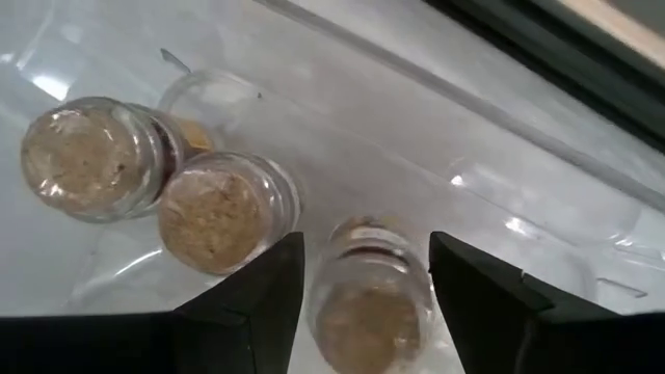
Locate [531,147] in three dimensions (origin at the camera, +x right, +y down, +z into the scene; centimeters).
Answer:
(9.2, -2.0, 15.9)

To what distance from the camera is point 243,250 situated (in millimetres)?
97

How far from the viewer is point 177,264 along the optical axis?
162 mm

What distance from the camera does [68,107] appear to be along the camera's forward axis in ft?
0.311

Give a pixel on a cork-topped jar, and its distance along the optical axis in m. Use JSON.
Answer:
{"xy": [363, 311], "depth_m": 0.086}

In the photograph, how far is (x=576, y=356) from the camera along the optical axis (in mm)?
49

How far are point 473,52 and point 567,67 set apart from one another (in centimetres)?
4.2

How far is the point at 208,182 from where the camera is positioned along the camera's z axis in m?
0.095

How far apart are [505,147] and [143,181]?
0.150m

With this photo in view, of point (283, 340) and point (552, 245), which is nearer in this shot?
point (283, 340)

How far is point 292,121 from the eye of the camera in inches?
6.24

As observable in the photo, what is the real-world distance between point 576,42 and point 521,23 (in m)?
0.025

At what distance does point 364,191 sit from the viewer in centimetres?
16.0

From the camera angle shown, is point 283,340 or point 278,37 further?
point 278,37

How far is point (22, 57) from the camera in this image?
0.514ft

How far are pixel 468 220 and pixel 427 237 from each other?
0.83 inches

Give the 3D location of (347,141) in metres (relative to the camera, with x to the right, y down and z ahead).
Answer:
(0.004, -0.022, 0.159)
